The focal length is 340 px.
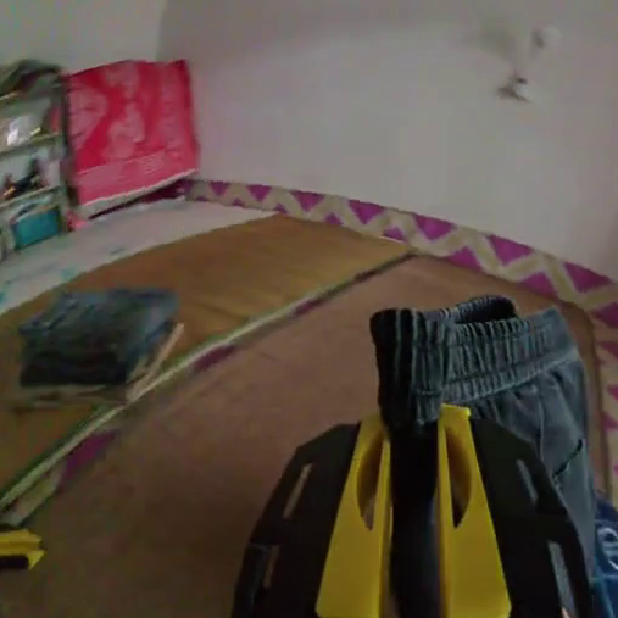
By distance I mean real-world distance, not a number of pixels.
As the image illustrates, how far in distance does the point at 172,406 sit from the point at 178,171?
9.756ft

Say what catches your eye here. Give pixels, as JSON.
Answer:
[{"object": "black pants", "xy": [499, 383]}]

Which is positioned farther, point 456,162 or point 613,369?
point 456,162

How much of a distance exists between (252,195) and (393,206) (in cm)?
133.0

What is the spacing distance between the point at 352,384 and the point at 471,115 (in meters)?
1.873

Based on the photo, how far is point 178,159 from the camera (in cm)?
326.6

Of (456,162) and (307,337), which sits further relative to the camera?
(456,162)

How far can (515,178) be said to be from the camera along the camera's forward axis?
5.968 feet

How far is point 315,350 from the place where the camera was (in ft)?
3.853

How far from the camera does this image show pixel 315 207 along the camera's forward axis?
2758 mm

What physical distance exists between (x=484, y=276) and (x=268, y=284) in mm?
1261

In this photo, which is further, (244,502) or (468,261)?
(468,261)

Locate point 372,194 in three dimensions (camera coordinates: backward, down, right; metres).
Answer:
(-2.440, -0.824, 0.405)

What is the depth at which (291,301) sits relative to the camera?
4.891ft

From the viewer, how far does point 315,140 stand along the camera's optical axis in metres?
2.598

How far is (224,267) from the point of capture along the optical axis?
6.046ft

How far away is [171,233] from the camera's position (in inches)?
97.94

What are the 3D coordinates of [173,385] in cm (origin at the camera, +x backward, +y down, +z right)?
(-102.4, 20.6, -41.7)
